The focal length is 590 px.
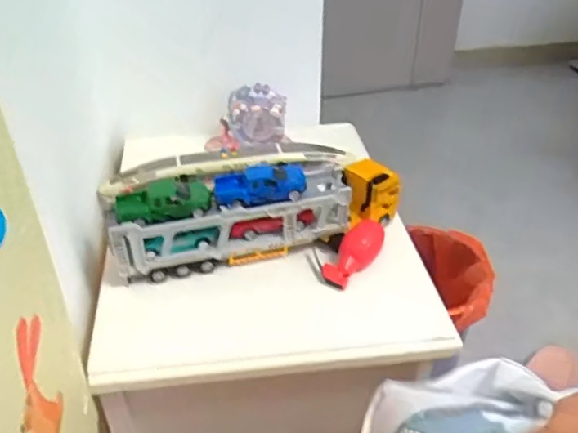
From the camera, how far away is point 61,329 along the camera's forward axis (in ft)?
1.675

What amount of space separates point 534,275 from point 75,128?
1205 mm

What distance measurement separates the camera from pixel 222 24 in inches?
41.87

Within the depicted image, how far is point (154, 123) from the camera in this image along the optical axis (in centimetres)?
122.4

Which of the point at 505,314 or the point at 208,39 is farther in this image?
the point at 505,314

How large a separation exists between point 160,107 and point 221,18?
24.7 cm

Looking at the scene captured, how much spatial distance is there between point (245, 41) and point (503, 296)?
915 mm

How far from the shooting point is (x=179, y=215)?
66.1 centimetres

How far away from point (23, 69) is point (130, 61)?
20.6 centimetres

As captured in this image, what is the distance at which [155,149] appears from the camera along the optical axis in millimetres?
1260

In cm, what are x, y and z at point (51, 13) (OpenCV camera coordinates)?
(-42.8, -36.6, 103.2)

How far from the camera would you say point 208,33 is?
108.6 centimetres

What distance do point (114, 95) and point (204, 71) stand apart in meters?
0.195

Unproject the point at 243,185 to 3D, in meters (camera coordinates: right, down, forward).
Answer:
(-0.054, -0.037, 0.689)

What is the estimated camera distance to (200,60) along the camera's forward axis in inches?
44.54

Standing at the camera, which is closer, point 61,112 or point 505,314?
point 61,112

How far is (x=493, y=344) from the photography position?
57.18 inches

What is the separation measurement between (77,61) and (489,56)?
2.098 m

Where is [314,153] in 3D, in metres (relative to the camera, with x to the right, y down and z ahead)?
(0.037, -0.093, 0.868)

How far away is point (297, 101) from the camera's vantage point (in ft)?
3.870

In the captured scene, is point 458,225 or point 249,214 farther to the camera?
point 458,225

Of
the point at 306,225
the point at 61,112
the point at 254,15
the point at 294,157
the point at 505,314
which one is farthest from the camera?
the point at 505,314

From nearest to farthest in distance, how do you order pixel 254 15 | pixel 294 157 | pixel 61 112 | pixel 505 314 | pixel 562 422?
pixel 562 422
pixel 294 157
pixel 254 15
pixel 61 112
pixel 505 314
